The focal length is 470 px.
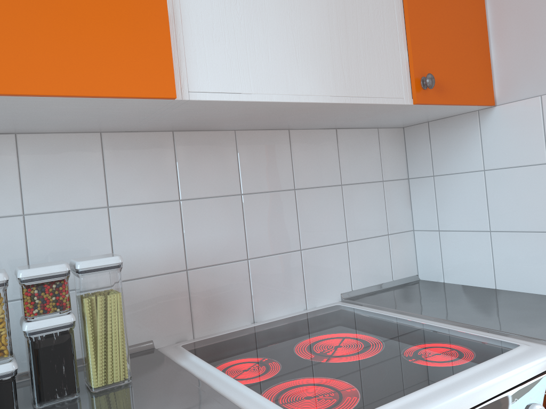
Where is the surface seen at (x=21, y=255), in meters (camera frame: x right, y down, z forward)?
(-0.53, 0.13, 1.06)

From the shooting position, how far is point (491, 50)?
1391 mm

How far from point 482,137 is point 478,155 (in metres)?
0.06

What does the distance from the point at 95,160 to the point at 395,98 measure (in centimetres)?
76

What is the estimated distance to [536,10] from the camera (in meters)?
1.27

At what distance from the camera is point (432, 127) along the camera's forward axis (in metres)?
1.59

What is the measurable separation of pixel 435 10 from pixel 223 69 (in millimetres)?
679

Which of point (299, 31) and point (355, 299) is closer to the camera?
point (299, 31)

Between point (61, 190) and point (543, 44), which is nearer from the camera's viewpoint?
point (61, 190)

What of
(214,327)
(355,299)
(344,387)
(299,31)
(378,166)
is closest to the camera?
(344,387)

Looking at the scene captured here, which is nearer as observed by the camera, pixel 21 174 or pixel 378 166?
pixel 21 174

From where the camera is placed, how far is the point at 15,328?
1044 millimetres

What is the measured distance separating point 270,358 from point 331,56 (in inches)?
27.3

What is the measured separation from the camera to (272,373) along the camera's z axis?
938mm

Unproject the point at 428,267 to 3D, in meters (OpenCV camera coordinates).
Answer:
(0.59, 0.24, 1.65)

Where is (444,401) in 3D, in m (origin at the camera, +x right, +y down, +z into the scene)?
(0.30, 0.33, 0.76)

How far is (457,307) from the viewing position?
4.19ft

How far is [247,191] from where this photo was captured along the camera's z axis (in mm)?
1358

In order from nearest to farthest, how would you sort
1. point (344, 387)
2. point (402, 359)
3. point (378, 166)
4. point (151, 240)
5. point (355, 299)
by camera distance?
1. point (344, 387)
2. point (402, 359)
3. point (151, 240)
4. point (355, 299)
5. point (378, 166)

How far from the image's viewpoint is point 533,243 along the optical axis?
133 centimetres

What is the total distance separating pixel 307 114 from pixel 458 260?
2.46 feet

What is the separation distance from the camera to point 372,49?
116cm

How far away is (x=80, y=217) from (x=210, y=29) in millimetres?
536
